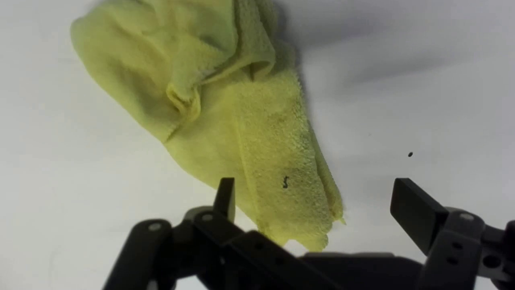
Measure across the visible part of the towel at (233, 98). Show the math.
Real size ≈ 12.9 cm
Opposite edges: (174, 159), (287, 45)
Size in the image = sqrt((287 - 174)^2 + (159 - 45)^2) = 161 px
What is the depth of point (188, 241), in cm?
11.0
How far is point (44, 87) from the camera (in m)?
0.249
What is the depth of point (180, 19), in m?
0.213
